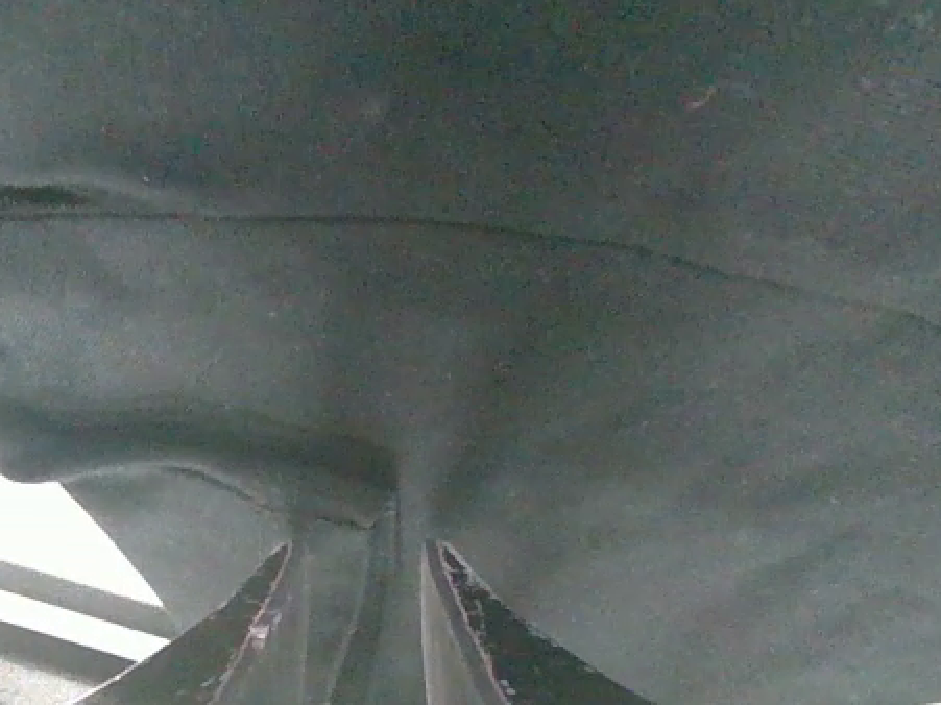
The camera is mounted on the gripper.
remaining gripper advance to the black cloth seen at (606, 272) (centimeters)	1.3
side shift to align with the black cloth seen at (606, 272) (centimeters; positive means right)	3.5
